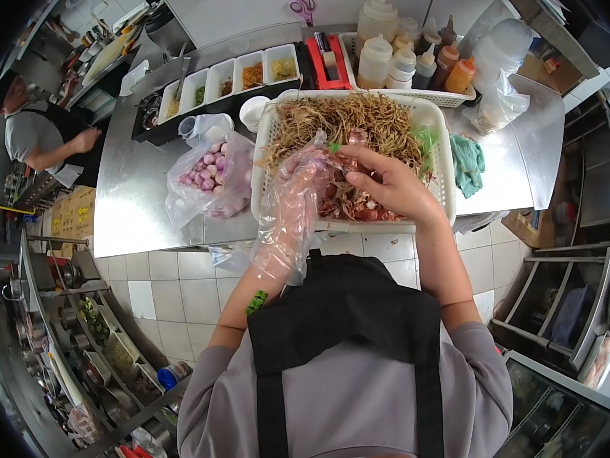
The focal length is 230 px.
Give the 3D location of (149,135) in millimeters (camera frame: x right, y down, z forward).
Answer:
(-416, -249, 484)

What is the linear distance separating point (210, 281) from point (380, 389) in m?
1.446

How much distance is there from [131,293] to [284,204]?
183.9 centimetres

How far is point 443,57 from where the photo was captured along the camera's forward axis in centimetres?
33.9

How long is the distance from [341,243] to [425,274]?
3.125 ft

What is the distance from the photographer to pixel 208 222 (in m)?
0.495

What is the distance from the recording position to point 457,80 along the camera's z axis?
1.176 ft

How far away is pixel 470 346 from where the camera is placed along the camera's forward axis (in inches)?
8.05

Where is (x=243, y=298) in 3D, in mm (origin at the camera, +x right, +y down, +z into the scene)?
(-95, 107, 342)

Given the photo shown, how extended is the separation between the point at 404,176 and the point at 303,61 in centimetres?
38.0

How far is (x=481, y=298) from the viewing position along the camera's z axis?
1.065 meters

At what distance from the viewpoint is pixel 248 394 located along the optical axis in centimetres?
18.1

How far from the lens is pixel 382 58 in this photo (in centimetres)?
34.9

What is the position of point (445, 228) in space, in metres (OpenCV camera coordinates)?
(0.181, -0.002, 0.263)

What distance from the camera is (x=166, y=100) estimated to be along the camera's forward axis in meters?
0.472

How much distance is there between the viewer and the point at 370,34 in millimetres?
348

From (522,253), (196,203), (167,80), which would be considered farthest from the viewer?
(522,253)

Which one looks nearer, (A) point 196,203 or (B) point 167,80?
(A) point 196,203

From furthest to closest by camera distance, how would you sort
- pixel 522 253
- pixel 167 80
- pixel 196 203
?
pixel 522 253
pixel 167 80
pixel 196 203

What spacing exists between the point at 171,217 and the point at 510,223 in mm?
1627

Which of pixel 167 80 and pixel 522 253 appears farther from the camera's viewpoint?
pixel 522 253

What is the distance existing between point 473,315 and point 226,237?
498mm
